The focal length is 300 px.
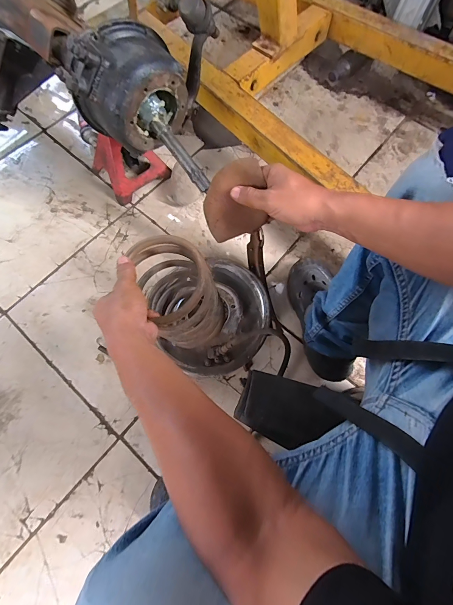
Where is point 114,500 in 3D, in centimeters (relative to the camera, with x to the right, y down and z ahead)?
(-21.7, 38.1, 62.9)

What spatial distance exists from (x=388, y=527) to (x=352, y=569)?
0.14 meters

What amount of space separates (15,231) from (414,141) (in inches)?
46.52

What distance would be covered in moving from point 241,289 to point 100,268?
364 mm

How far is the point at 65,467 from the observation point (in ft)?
2.13

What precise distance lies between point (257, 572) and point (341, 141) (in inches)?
40.55

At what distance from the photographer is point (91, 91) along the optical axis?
0.46 meters

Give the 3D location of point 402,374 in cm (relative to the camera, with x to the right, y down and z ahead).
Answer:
(21.5, 8.6, 36.5)

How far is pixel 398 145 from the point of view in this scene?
2.881ft

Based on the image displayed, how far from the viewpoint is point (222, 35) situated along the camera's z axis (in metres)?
1.01

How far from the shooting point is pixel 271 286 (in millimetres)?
751

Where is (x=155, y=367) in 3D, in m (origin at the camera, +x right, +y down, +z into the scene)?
(-0.068, 0.061, 0.303)

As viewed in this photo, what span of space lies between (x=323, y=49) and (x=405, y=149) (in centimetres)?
47.4

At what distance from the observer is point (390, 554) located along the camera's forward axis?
10.95 inches

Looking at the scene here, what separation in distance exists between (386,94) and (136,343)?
1.15 metres

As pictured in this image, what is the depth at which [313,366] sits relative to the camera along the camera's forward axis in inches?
26.75

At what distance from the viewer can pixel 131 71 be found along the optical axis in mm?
443

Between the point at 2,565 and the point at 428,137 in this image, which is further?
the point at 428,137

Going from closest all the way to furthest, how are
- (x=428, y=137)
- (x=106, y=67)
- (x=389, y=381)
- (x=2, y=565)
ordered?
(x=389, y=381), (x=106, y=67), (x=2, y=565), (x=428, y=137)

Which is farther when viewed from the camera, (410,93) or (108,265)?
(410,93)

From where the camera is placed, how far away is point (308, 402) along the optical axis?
20.33 inches

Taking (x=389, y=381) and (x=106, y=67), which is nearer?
(x=389, y=381)

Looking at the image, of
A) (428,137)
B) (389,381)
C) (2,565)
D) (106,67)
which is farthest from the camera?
(428,137)
